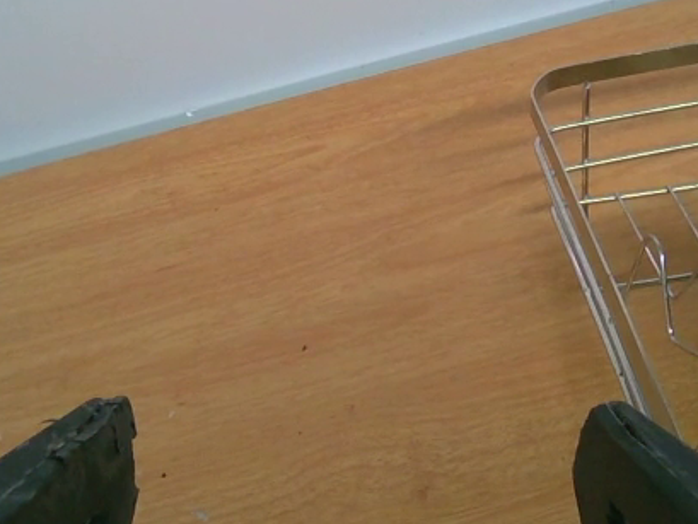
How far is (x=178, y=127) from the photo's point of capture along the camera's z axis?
0.55m

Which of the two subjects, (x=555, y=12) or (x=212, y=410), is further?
(x=555, y=12)

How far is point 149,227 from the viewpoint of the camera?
47.0cm

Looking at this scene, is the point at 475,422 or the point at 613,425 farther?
the point at 475,422

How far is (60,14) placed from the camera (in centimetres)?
47.3

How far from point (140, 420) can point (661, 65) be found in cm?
34.3

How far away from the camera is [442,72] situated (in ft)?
1.72

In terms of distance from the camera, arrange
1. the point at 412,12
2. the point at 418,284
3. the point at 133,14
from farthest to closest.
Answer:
the point at 412,12 > the point at 133,14 > the point at 418,284

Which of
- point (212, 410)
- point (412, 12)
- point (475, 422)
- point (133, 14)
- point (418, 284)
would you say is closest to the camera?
point (475, 422)

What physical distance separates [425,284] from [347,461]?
115mm

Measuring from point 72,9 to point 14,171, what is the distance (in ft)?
0.51

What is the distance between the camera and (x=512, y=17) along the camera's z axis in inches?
22.11

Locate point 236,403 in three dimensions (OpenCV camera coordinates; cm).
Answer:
(-6.2, 7.8, 37.7)

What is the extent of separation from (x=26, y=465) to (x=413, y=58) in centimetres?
52.9

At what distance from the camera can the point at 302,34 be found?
531mm

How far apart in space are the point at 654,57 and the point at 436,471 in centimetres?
24.0

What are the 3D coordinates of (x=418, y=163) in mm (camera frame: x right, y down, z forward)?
(49, -70, 467)

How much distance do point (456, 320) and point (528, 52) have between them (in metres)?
0.26

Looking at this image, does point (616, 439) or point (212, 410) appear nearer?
point (616, 439)

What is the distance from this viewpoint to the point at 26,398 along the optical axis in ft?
1.32

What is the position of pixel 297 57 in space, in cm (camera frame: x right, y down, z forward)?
(-4.3, -17.1, 54.6)

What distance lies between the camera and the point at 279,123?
518 millimetres

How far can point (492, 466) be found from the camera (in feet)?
1.10
